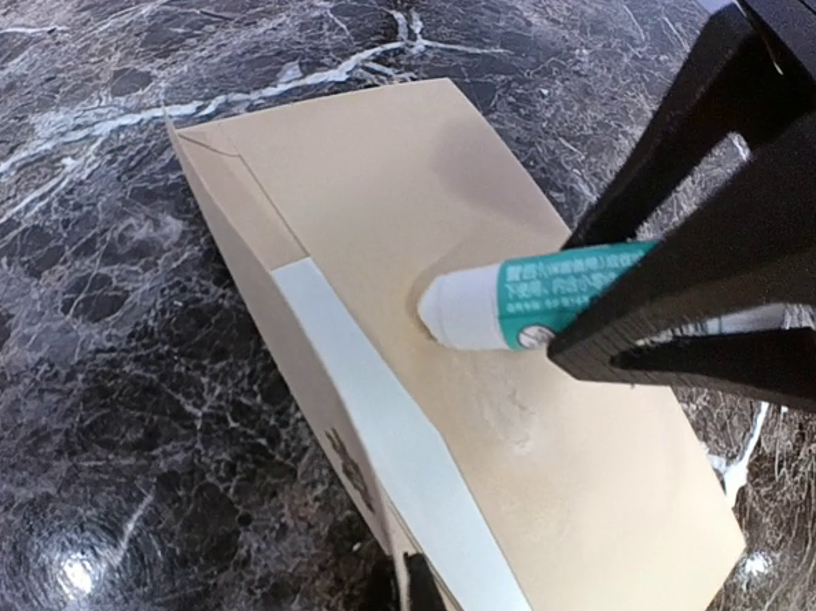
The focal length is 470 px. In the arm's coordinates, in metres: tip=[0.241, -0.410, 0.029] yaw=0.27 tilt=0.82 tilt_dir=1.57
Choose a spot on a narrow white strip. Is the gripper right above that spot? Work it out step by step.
Narrow white strip: pixel (407, 451)
Spot straight below the gripper: (384, 563)
Error right in the picture ≈ 0.006 m
Error up in the picture ≈ 0.028 m
Picture right, in the arm's axes = (cos(yaw), sin(yaw)) = (cos(0.27), sin(0.27)) = (0.964, 0.267)
Picture up, in the arm's axes = (-sin(yaw), cos(yaw)) = (-0.267, 0.964)
Move = error right · picture right + error up · picture up = 0.006 · (0.964, 0.267) + 0.028 · (-0.267, 0.964) = (-0.002, 0.029) m
New position = tip + move = (0.241, -0.410) + (-0.002, 0.029) = (0.239, -0.381) m
Length of the move = √((-0.002)² + 0.029²) = 0.029 m
Lined up (within 0.02 m)? 0.029 ≥ 0.02, so no
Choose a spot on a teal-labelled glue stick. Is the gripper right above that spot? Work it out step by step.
Teal-labelled glue stick: pixel (514, 304)
Spot straight below the gripper: (384, 563)
Error right in the picture ≈ 0.023 m
Error up in the picture ≈ 0.058 m
Picture right, in the arm's axes = (cos(yaw), sin(yaw)) = (cos(0.27), sin(0.27)) = (0.964, 0.267)
Picture up, in the arm's axes = (-sin(yaw), cos(yaw)) = (-0.267, 0.964)
Move = error right · picture right + error up · picture up = 0.023 · (0.964, 0.267) + 0.058 · (-0.267, 0.964) = (0.007, 0.062) m
New position = tip + move = (0.241, -0.410) + (0.007, 0.062) = (0.248, -0.348) m
Length of the move = √(0.007² + 0.062²) = 0.062 m
Lined up (within 0.02 m)? 0.062 ≥ 0.02, so no
